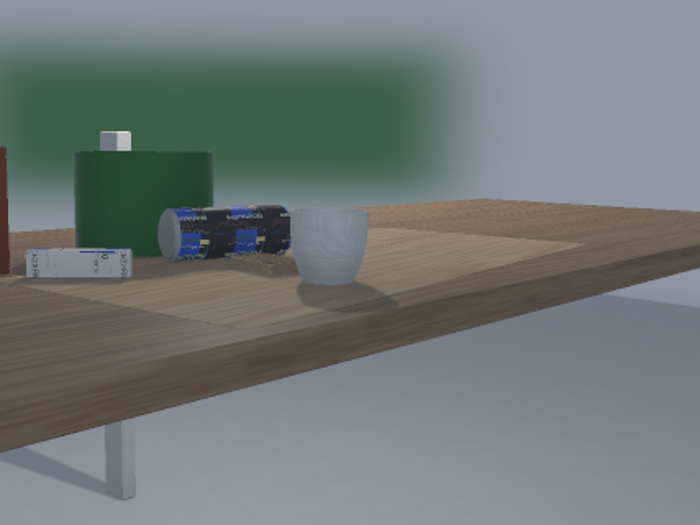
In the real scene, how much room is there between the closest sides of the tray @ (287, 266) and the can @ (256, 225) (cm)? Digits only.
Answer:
2.9
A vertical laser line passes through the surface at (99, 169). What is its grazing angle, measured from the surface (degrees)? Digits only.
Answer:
0
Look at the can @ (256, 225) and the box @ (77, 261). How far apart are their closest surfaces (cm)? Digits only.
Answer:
7.2
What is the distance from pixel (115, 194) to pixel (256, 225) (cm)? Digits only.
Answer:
15.0
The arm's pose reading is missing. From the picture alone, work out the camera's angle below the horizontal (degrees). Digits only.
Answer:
8
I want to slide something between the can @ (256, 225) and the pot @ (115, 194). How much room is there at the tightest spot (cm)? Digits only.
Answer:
1.3
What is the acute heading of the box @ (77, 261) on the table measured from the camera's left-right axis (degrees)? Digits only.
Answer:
8
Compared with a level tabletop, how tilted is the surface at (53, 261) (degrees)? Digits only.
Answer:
90
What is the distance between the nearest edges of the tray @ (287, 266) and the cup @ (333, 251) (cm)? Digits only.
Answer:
2.1
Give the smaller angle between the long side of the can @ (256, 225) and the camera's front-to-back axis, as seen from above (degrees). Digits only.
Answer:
55
